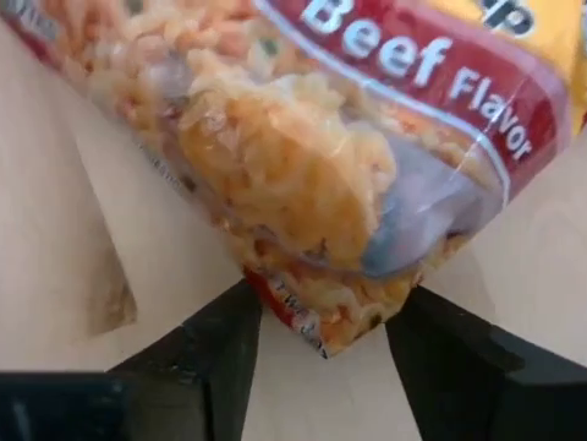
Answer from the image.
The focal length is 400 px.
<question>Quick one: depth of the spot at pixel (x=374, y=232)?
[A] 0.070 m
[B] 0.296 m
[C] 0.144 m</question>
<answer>A</answer>
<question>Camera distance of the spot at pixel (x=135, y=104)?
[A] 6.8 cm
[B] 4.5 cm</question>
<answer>A</answer>
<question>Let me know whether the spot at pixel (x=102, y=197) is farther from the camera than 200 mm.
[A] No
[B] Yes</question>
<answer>A</answer>
